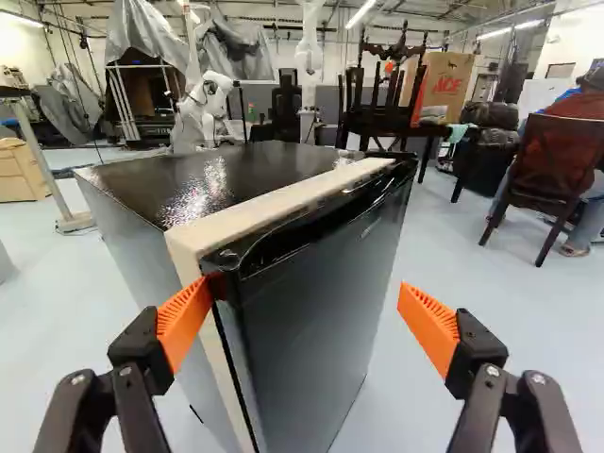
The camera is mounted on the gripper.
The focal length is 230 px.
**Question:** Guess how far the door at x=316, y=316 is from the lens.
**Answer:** I'd estimate 0.29 m.

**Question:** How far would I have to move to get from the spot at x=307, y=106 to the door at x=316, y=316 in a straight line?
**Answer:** About 1.98 m.

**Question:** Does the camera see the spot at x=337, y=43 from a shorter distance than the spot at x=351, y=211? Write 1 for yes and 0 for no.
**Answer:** 0

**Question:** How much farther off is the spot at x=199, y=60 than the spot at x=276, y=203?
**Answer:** By about 2.67 m.

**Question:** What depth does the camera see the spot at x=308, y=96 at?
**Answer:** Roughly 1.83 m.

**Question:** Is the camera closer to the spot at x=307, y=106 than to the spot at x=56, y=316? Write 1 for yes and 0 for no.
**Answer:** 0

